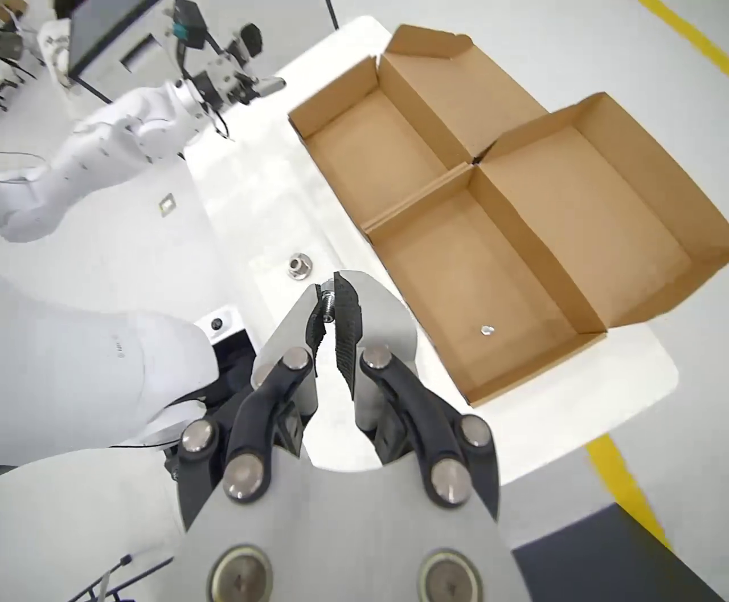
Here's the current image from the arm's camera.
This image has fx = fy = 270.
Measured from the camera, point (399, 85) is 0.520 metres away.
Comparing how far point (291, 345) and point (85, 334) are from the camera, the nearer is point (291, 345).
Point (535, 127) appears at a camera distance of 0.419 metres.
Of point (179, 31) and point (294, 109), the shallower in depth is point (179, 31).
